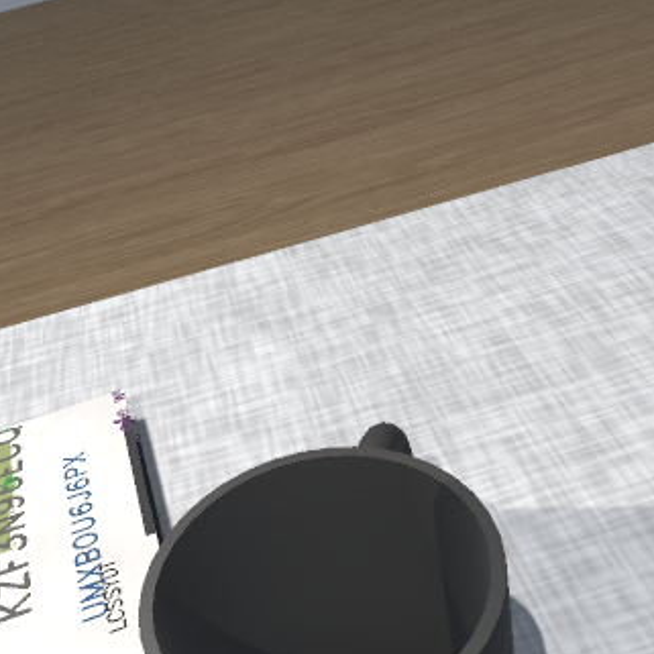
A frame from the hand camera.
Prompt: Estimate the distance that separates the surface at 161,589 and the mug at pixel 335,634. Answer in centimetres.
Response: 7.5 centimetres.

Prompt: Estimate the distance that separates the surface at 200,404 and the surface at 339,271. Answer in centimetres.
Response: 10.6 centimetres.

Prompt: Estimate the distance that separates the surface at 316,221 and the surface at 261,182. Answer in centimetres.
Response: 28.8 centimetres.

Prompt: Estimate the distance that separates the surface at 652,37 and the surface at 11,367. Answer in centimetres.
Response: 262.0 centimetres.

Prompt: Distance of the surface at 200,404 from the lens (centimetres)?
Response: 38.9 centimetres.

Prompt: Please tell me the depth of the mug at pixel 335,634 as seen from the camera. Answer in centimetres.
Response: 25.5 centimetres.

